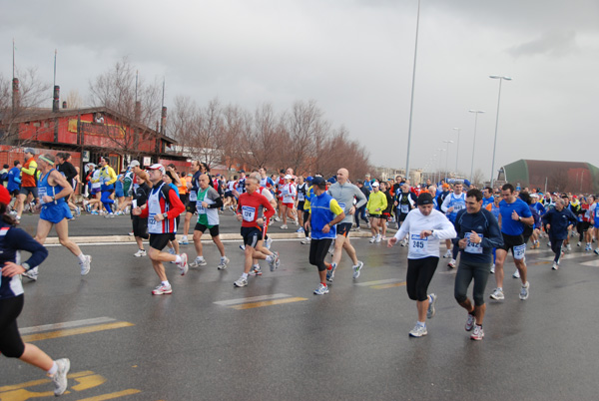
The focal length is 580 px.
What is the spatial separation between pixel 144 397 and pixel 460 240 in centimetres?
414

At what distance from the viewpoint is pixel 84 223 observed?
53.0ft

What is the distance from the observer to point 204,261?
11227 mm

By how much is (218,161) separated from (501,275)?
41513 mm

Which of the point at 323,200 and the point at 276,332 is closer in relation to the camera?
the point at 276,332

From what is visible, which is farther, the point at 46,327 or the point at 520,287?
the point at 520,287

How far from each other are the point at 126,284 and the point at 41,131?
24781 mm

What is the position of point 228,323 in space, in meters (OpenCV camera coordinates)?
(-0.85, 1.47, 6.90)

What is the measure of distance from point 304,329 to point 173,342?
1611 mm

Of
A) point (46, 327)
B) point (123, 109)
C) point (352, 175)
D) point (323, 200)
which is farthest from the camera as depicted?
point (352, 175)

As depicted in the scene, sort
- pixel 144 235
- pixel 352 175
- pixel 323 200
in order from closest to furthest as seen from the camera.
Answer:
pixel 323 200 < pixel 144 235 < pixel 352 175

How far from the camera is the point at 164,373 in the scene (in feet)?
16.6

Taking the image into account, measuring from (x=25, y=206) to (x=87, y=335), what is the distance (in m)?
15.9

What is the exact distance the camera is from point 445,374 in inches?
218

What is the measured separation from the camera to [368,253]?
1477 cm

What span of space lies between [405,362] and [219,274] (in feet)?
16.7

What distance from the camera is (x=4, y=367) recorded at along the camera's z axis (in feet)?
16.5

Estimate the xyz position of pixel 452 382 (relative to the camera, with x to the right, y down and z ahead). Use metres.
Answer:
(1.41, 1.68, 5.32)

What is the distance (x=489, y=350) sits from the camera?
6.48 m

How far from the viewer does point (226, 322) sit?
6.94 meters

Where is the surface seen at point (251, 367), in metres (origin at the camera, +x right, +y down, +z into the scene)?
(-0.45, 1.55, 5.37)

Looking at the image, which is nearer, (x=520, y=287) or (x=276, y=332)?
(x=276, y=332)

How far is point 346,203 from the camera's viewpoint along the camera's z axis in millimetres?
10656
